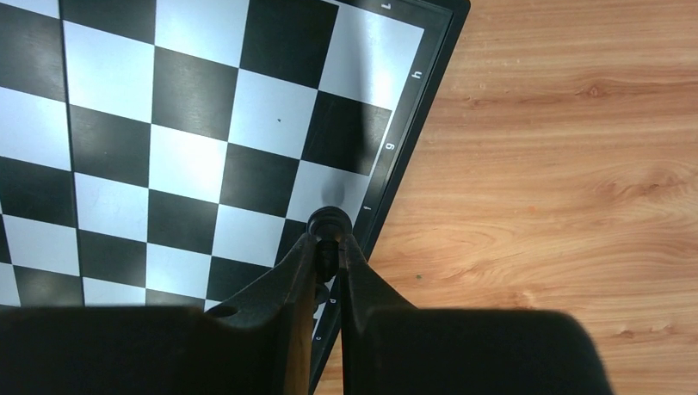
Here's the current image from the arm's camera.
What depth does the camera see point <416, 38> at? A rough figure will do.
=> 14 cm
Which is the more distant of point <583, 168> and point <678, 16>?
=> Point <583, 168>
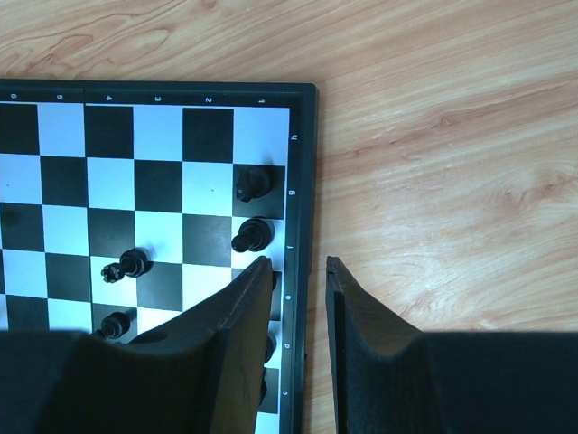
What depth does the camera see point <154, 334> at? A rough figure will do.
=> 8 cm
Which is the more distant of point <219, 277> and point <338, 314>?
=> Point <219, 277>
